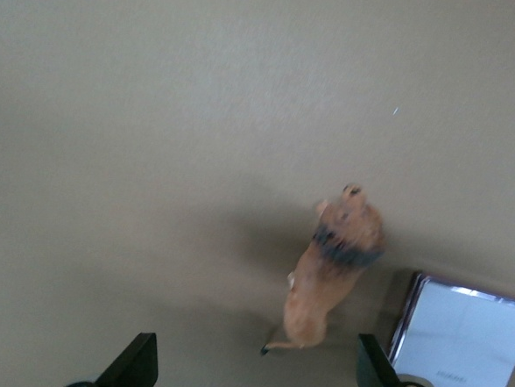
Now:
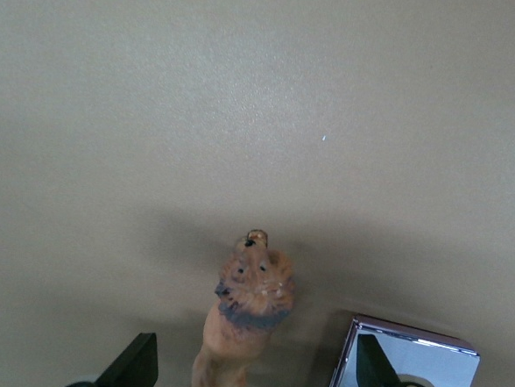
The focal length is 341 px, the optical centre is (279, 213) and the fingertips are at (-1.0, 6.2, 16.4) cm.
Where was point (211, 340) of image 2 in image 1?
[306, 282]
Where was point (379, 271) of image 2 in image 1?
[446, 233]
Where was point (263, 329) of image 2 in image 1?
[361, 266]
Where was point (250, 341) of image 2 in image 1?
[346, 279]
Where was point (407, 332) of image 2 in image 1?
[469, 287]
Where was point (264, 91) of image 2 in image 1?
[342, 68]
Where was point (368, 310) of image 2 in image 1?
[432, 267]
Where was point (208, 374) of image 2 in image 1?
[302, 312]
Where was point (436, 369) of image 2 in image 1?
[494, 320]
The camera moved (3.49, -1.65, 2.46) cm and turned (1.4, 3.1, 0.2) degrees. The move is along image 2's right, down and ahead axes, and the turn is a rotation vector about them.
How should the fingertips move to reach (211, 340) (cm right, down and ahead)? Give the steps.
Same point in image 1: (306, 282)
Lens distortion: small
Without the rotation = (306, 282) rotated by (-1.4, -3.1, -0.2) degrees = (288, 290)
Parallax in x = 288 − 211 = 77 px
Pixels from centre = 288 − 279 = 9 px
Depth = (focal length × move right − pixels from centre × move ahead) ÷ parallax = (341 × 3.49 − 9 × 2.46) ÷ 77 = (1190.09 − 22.14) ÷ 77 = 1167.95 ÷ 77 = 15.2 cm
Right of the camera = (x − centre x) × depth ÷ focal length = (211 − 279) × 15.2 ÷ 341 = -3.0 cm
Down from the camera = (y − centre y) × depth ÷ focal length = (340 − 213) × 15.2 ÷ 341 = 5.7 cm
Offset = (right, down, depth) − fingertips = (-3.0, 5.7, 15.2) − (-1.0, 6.2, 16.4) = (-2.0, -0.5, -1.2) cm
Between the fingers? maybe
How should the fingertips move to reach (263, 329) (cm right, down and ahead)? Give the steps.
Same point in image 1: (361, 266)
Lens distortion: small
Without the rotation = (361, 266) rotated by (-1.4, -3.1, -0.2) degrees = (342, 274)
Parallax in x = 342 − 263 = 79 px
Pixels from centre = 342 − 279 = 63 px
Depth = (focal length × move right − pixels from centre × move ahead) ÷ parallax = (341 × 3.49 − 63 × 2.46) ÷ 79 = (1190.09 − 154.98) ÷ 79 = 1035.11 ÷ 79 = 13.1 cm
Right of the camera = (x − centre x) × depth ÷ focal length = (263 − 279) × 13.1 ÷ 341 = -0.6 cm
Down from the camera = (y − centre y) × depth ÷ focal length = (329 − 213) × 13.1 ÷ 341 = 4.5 cm
Offset = (right, down, depth) − fingertips = (-0.6, 4.5, 13.1) − (-1.0, 6.2, 16.4) = (0.4, -1.7, -3.3) cm
Between the fingers? no
